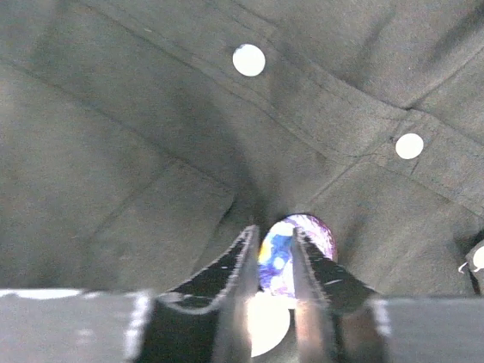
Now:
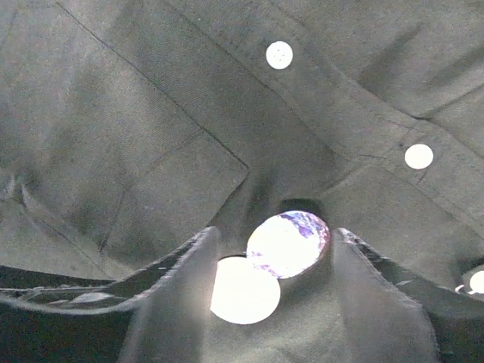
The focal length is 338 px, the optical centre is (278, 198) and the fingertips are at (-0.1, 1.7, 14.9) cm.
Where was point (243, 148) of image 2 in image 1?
[225, 169]
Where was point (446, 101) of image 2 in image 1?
[432, 86]
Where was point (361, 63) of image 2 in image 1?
[340, 56]
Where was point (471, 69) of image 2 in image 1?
[452, 49]
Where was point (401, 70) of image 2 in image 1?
[384, 58]
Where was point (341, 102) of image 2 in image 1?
[327, 103]
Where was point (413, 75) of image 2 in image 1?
[397, 63]
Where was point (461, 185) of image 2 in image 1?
[452, 168]
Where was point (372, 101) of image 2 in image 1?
[360, 98]
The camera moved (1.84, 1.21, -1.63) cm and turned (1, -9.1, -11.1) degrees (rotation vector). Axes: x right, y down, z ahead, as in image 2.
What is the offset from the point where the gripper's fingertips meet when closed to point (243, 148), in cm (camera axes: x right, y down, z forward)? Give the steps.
Match in image 1: (225, 169)
Lens distortion: small
With the camera's turn undone = (225, 169) rotated by (-1, 9.1, 11.1) degrees = (285, 171)
Shift in x = 285 - 243 = 42 px
Pixels from centre = 285 - 278 = 7 px
Depth = (focal length × move right - pixels from centre × move ahead) / shift = (338 × 1.84 - 7 × (-1.63)) / 42 = (621.92 - (-11.41)) / 42 = 633.33 / 42 = 15.1 cm
Right of the camera = (x - centre x) × depth / focal length = (243 - 278) × 15.1 / 338 = -1.6 cm
Down from the camera = (y - centre y) × depth / focal length = (148 - 198) × 15.1 / 338 = -2.2 cm
From the fingertips = (right, down, depth) - fingertips = (-1.6, -2.2, 15.1) - (-0.1, 1.7, 14.9) = (-1.5, -3.9, 0.2) cm
Between the fingers? no
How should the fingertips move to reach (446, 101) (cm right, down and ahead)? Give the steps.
Match in image 1: (432, 86)
Lens distortion: small
With the camera's turn undone = (432, 86) rotated by (-1, 9.1, 11.1) degrees = (522, 122)
Shift in x = 522 - 446 = 76 px
Pixels from centre = 522 - 278 = 244 px
Depth = (focal length × move right - pixels from centre × move ahead) / shift = (338 × 1.84 - 244 × (-1.63)) / 76 = (621.92 - (-397.72)) / 76 = 1019.64 / 76 = 13.4 cm
Right of the camera = (x - centre x) × depth / focal length = (446 - 278) × 13.4 / 338 = 6.7 cm
Down from the camera = (y - centre y) × depth / focal length = (101 - 198) × 13.4 / 338 = -3.8 cm
From the fingertips = (right, down, depth) - fingertips = (6.7, -3.8, 13.4) - (-0.1, 1.7, 14.9) = (6.8, -5.5, -1.5) cm
Between the fingers? no
